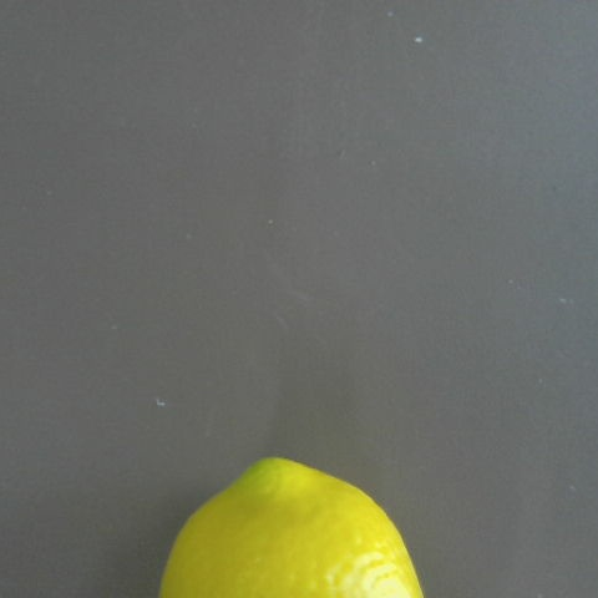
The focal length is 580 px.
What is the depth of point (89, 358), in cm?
17.5
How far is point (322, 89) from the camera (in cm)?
18.0
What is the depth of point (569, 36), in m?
0.185
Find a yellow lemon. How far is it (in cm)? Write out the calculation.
Position in the image: (292, 532)
Endpoints: (183, 527), (394, 527)
Size in the image = 394 - 183 = 211 px
Physical size ≈ 5.2 cm
Distance = focal length * physical size / size in the image = 580 * 5.2 / 211 = 14.3 cm
